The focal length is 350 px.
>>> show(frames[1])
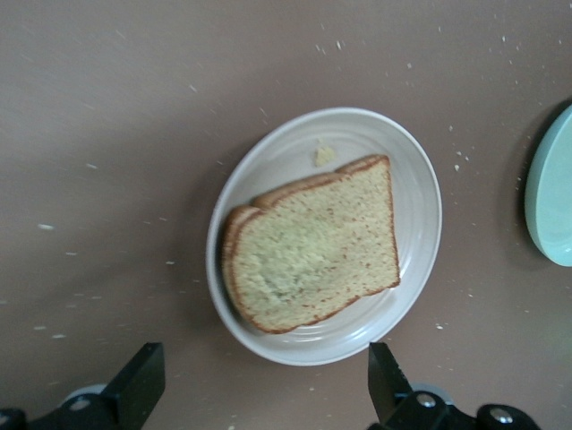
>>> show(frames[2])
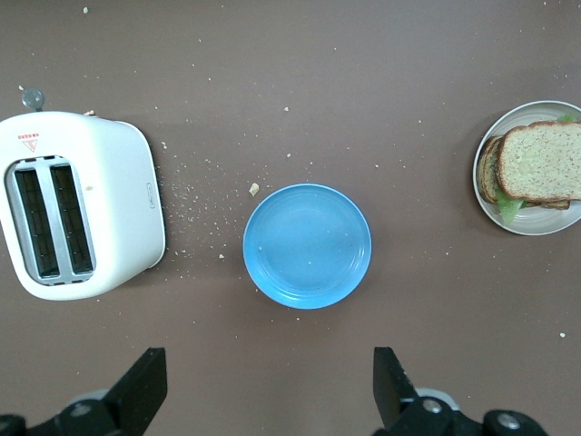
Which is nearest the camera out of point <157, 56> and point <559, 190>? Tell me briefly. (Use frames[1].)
Between point <157, 56> and point <559, 190>, the one that comes first in depth is point <157, 56>.

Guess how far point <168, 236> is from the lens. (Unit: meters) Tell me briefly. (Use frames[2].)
The estimated depth of point <168, 236> from the camera is 0.567 m.

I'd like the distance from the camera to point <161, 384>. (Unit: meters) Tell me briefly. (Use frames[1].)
The distance between the lens and point <161, 384> is 0.149 m.

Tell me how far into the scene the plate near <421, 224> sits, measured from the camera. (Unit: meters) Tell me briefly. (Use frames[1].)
The range from the camera to the plate near <421, 224> is 0.296 m.

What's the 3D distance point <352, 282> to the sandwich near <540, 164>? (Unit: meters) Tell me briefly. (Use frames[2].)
The 3D distance between point <352, 282> and the sandwich near <540, 164> comes to 0.310 m.

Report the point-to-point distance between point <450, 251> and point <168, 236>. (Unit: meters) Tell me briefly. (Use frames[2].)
The distance of point <450, 251> from point <168, 236> is about 0.454 m.

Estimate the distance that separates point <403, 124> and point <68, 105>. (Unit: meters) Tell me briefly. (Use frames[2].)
The distance from point <403, 124> to point <68, 105> is 0.515 m.

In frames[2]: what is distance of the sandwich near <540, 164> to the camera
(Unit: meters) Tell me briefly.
The sandwich near <540, 164> lies at roughly 0.477 m from the camera.

